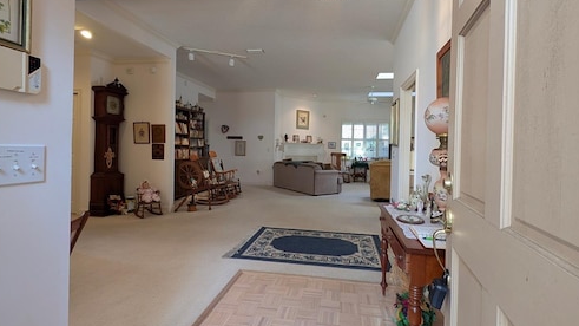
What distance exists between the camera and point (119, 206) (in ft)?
16.4

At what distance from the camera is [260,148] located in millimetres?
9195

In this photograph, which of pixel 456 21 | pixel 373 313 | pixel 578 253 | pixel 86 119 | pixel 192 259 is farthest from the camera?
pixel 86 119

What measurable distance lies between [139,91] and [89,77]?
0.71 metres

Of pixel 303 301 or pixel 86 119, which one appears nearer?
pixel 303 301

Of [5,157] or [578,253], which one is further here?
[5,157]

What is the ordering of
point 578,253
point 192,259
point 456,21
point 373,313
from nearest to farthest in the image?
point 578,253, point 456,21, point 373,313, point 192,259

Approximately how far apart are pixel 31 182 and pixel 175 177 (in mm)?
5025

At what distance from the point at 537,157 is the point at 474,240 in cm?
32

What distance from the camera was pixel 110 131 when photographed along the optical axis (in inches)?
198

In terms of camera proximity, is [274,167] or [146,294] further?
[274,167]

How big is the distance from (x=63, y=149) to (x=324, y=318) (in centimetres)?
182

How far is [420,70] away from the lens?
104 inches

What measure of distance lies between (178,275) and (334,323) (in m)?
1.45

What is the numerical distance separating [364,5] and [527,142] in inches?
129

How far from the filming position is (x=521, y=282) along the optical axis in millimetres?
518

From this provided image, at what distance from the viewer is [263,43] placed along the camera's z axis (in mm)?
4748

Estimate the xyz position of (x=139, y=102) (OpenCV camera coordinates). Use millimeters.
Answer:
(-2487, -1027, 5190)

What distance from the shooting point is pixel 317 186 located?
286 inches

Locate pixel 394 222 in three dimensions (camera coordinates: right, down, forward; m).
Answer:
(0.67, 0.38, 1.94)

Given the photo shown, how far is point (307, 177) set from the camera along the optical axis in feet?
24.4

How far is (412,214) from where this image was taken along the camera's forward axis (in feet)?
6.92

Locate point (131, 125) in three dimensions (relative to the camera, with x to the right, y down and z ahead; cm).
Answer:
(-263, -63, 522)
